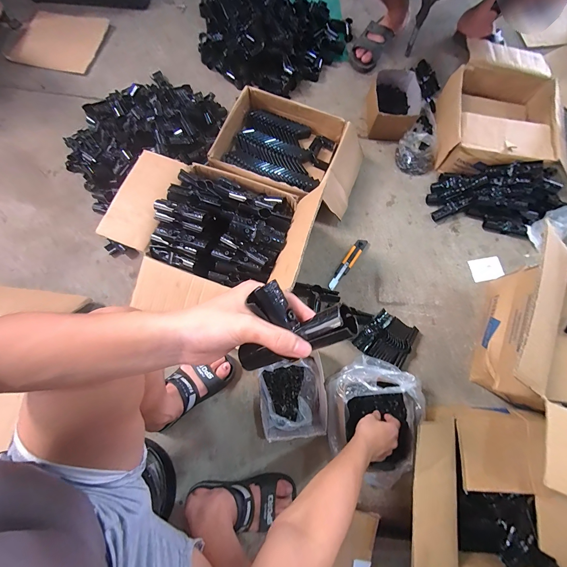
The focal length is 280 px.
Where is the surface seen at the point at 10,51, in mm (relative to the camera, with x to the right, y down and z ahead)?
(-968, -823, 978)

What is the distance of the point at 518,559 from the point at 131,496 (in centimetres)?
72.9

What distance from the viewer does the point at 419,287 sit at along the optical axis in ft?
2.650

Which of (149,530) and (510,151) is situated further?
(510,151)

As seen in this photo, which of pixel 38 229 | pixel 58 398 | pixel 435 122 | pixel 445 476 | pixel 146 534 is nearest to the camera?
pixel 58 398

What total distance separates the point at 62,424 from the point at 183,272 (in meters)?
0.387

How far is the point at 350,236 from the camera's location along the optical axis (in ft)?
2.800

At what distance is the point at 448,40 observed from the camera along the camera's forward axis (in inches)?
41.36

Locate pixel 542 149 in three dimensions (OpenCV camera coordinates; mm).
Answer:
(731, -379, 777)

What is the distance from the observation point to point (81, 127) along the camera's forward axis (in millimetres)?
865

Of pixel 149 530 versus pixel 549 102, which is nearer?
pixel 149 530

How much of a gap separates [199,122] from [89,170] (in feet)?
1.216

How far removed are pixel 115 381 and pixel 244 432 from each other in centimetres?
46.1

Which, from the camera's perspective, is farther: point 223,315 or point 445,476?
point 445,476

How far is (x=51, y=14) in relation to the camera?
99.6cm

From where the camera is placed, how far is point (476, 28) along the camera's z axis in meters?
1.001

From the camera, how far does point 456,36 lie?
1047mm

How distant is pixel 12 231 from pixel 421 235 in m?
1.239

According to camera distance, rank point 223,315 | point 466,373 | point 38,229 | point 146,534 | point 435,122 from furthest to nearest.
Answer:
point 435,122
point 38,229
point 466,373
point 146,534
point 223,315

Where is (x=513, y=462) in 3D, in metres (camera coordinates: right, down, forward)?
(0.486, 0.379, 0.582)

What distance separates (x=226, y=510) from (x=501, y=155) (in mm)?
1128

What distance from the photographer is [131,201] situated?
70.3 cm

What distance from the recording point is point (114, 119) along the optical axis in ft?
2.807
